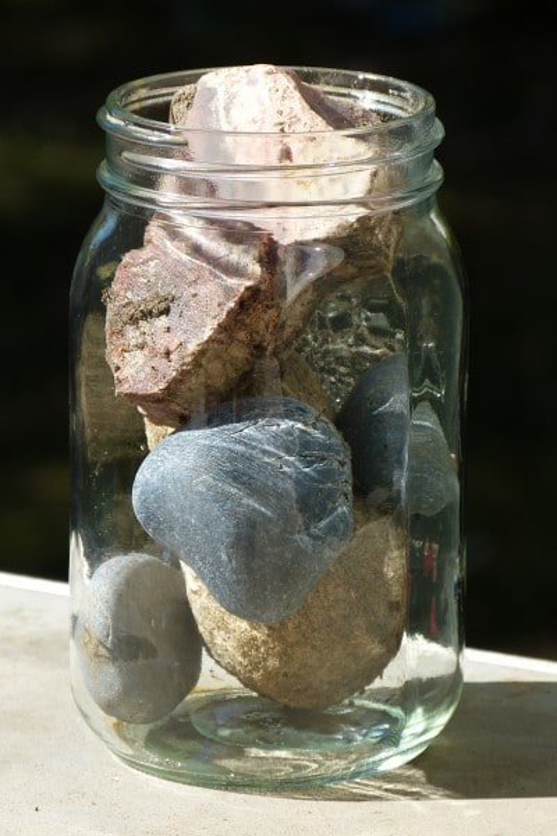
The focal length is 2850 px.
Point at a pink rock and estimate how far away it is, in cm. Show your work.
Location: (279, 145)
Opposite edges: (187, 87), (359, 212)
Size in the image = √((359 − 187)² + (212 − 87)²) = 213 px
Actual size ≈ 5.1 cm
Distance from the camera = focal length × actual size ÷ size in the image = 2850 × 5.1 ÷ 213 = 68.2 cm
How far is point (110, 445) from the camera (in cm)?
72.1
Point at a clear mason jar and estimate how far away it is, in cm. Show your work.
Location: (266, 442)
Opposite edges: (261, 782), (305, 68)
Size in the image = √((305 − 261)² + (782 − 68)²) = 715 px
Actual size ≈ 17.6 cm
Distance from the camera = focal length × actual size ÷ size in the image = 2850 × 17.6 ÷ 715 = 70.2 cm
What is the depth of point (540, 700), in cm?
76.2
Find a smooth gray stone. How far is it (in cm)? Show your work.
Location: (252, 503)
Opposite edges: (199, 417), (305, 595)
Size in the image = √((305 − 199)² + (595 − 417)²) = 207 px
Actual size ≈ 4.9 cm
Distance from the camera = focal length × actual size ÷ size in the image = 2850 × 4.9 ÷ 207 = 67.5 cm
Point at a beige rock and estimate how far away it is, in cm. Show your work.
Location: (319, 626)
Opposite edges: (227, 670), (403, 584)
Size in the image = √((403 − 227)² + (670 − 584)²) = 196 px
Actual size ≈ 4.8 cm
Distance from the camera = focal length × actual size ÷ size in the image = 2850 × 4.8 ÷ 196 = 69.8 cm
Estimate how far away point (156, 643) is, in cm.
70.4
